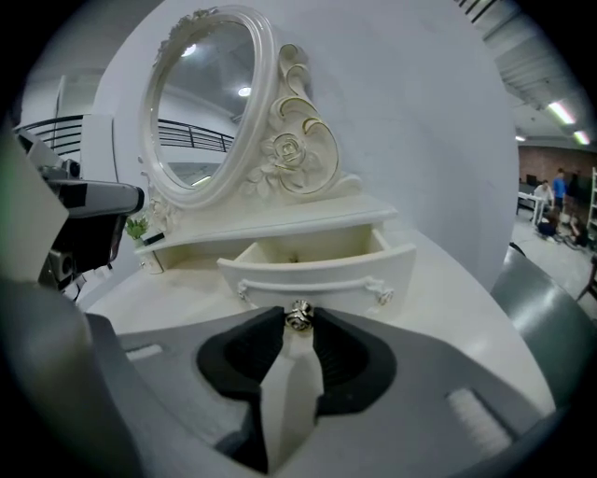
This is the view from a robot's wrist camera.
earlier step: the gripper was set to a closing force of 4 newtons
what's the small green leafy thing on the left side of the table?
it's a small plant.
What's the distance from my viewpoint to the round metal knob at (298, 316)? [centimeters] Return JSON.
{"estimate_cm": 10.0}
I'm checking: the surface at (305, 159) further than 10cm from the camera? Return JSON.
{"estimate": true}
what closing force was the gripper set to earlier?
4 newtons
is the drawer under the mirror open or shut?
it's open
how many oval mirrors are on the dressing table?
just one
